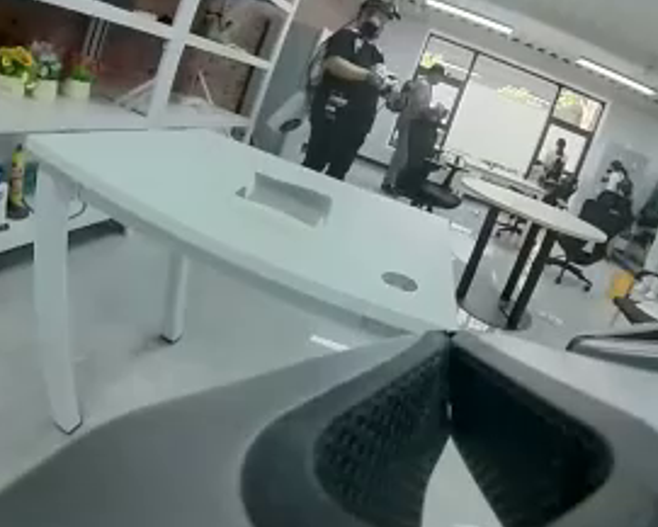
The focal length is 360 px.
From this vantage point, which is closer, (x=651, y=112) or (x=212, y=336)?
(x=212, y=336)

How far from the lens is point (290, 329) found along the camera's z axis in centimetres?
170.1

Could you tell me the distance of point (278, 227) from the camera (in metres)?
0.649

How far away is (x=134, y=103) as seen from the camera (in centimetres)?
169.6

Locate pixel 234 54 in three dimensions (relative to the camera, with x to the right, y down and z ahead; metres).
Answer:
(-0.620, -1.175, 1.971)

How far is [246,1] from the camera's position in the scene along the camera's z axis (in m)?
2.470

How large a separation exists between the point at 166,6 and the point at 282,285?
2449 millimetres

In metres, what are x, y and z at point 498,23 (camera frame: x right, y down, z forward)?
(1.972, -2.903, 3.452)

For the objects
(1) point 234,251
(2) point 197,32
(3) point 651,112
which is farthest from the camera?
(3) point 651,112

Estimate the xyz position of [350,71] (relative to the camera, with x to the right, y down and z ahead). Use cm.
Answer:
(8.6, -114.3, 202.3)

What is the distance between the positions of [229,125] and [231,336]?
4.625 feet

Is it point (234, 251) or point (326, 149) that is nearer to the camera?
point (234, 251)

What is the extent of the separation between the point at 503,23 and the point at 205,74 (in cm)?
349.6

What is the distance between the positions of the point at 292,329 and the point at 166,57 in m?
1.340

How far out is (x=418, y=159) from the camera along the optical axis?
2.984m

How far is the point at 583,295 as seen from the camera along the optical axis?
296.9 centimetres

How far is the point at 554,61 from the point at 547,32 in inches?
24.54

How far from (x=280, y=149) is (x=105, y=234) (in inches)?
77.18

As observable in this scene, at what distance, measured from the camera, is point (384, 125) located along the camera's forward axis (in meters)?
5.800

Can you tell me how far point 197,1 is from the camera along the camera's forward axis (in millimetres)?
1466

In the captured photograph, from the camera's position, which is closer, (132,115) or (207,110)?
(132,115)

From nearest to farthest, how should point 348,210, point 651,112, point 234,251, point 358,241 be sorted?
point 234,251, point 358,241, point 348,210, point 651,112

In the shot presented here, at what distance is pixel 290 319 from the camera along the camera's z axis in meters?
1.768
